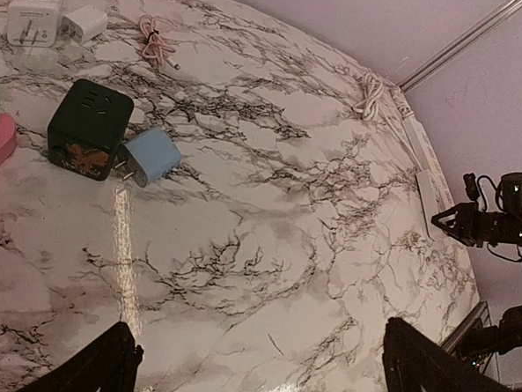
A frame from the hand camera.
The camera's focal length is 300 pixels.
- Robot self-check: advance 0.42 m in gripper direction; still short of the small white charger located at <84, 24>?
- no
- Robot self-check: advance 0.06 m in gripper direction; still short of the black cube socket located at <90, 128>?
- yes
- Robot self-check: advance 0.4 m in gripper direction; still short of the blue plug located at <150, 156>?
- no
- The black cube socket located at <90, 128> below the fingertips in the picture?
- No.
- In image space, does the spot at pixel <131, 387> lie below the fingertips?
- Yes.
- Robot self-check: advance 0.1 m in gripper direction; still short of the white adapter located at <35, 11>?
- yes
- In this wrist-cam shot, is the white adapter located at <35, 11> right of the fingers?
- no
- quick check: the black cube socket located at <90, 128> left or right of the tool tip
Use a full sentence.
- Relative to the gripper, the black cube socket located at <90, 128> is on the left.
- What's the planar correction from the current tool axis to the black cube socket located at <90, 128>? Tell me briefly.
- You'd move 0.124 m left and 0.045 m up.
